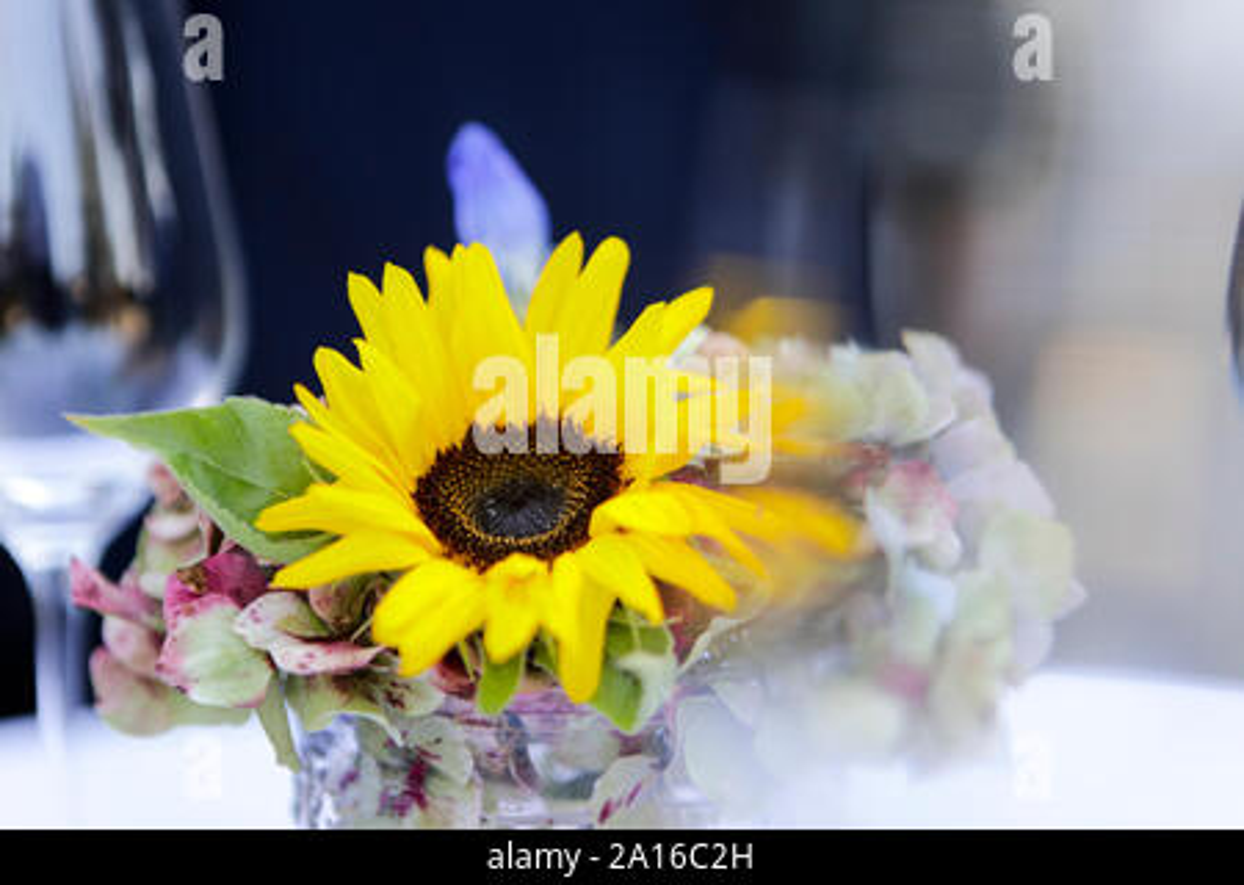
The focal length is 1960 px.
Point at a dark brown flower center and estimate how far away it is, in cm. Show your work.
Position in the image: (515, 499)
Endpoints: (421, 510), (620, 488)
Size in the image = √((620 − 421)² + (510 − 488)²) = 200 px
True size ≈ 4.7 cm
Distance from the camera = focal length × true size / size in the image = 1960 × 4.7 / 200 = 46.1 cm
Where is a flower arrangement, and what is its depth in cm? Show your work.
Position in the image: (579, 548)
Endpoints: (81, 565), (1068, 540)
Size in the image = √((1068 − 81)² + (565 − 540)²) = 987 px
True size ≈ 23.1 cm
Distance from the camera = focal length × true size / size in the image = 1960 × 23.1 / 987 = 45.9 cm
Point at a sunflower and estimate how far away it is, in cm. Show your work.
Position in the image: (523, 496)
Endpoints: (319, 374), (761, 573)
Size in the image = √((761 − 319)² + (573 − 374)²) = 485 px
True size ≈ 11.1 cm
Distance from the camera = focal length × true size / size in the image = 1960 × 11.1 / 485 = 44.9 cm
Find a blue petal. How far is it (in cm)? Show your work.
Position in the image: (498, 206)
Endpoints: (463, 128), (532, 286)
Size in the image = √((532 − 463)² + (286 − 128)²) = 172 px
True size ≈ 4.7 cm
Distance from the camera = focal length × true size / size in the image = 1960 × 4.7 / 172 = 53.6 cm
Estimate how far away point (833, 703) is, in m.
0.451
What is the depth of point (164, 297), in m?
0.695
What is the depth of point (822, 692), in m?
0.453
